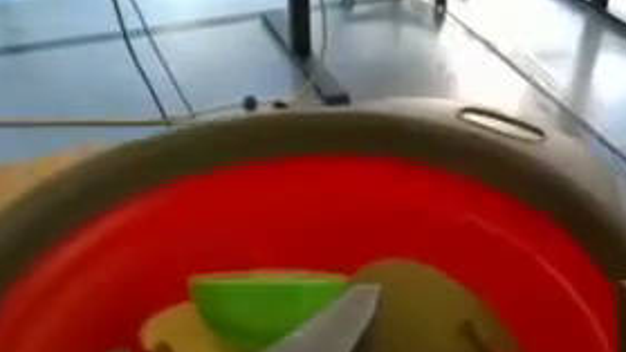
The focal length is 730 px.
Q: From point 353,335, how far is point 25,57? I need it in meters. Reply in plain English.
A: Straight-line distance, point 353,335 to point 25,57: 2.85 m.
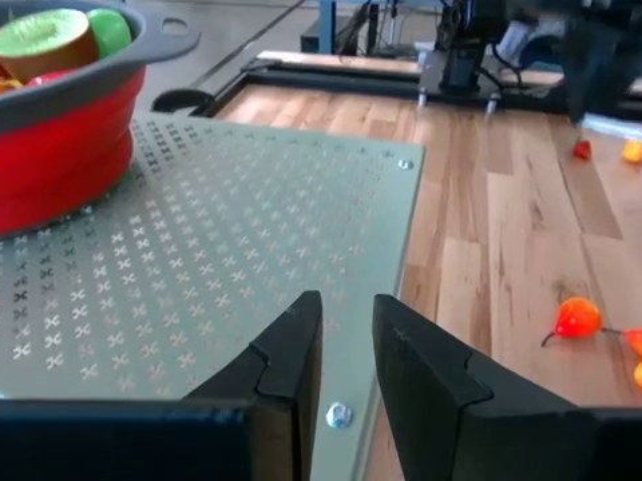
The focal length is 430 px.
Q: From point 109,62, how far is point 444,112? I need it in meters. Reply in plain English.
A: Straight-line distance, point 109,62 to point 444,112: 0.60 m.
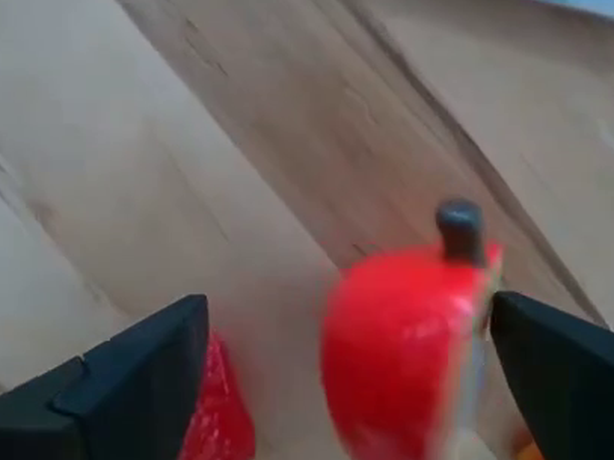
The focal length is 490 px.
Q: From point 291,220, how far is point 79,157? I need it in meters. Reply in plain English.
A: Straight-line distance, point 291,220 to point 79,157: 0.05 m.
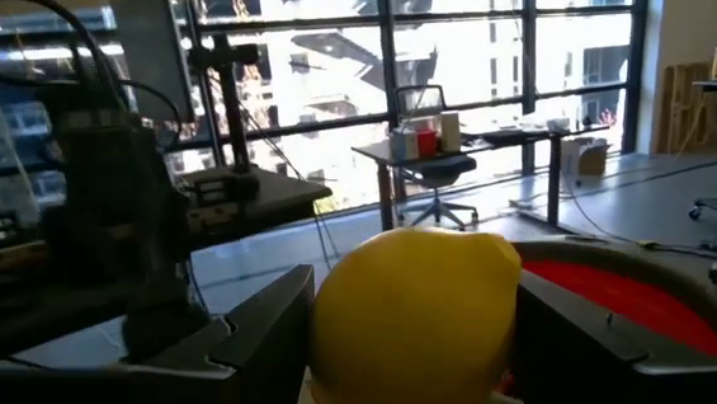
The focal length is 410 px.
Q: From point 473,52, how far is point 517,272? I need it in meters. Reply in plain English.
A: Straight-line distance, point 473,52 to point 517,272: 4.20 m.
